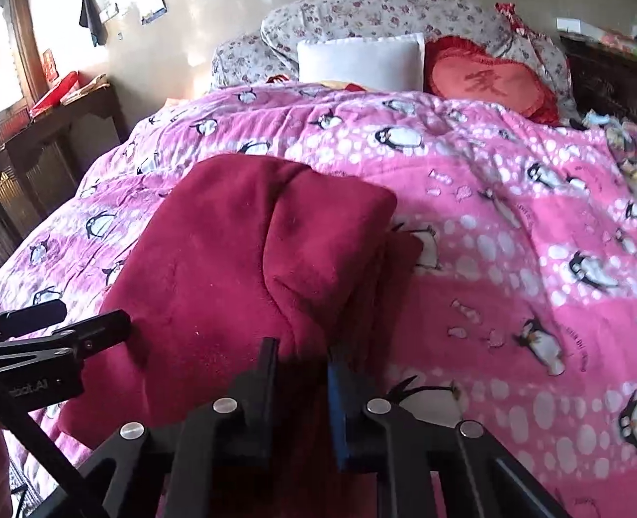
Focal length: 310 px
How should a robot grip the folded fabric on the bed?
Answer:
Close the jaws firmly around all the folded layers and lift slowly so it doesn't unfold.
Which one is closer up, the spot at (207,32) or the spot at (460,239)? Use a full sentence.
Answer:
Between the spot at (207,32) and the spot at (460,239), the one that comes first in depth is the spot at (460,239).
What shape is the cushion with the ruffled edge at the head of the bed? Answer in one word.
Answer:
Heart
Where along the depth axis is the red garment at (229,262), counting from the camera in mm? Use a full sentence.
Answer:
Looking through the camera, the red garment at (229,262) is about 171 millimetres away.
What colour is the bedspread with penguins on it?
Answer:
Pink and white
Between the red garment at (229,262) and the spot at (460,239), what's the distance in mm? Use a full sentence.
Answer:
A string stretched from the red garment at (229,262) to the spot at (460,239) would measure 175 millimetres.
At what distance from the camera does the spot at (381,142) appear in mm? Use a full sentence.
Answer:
The camera sees the spot at (381,142) at a depth of 312 millimetres.
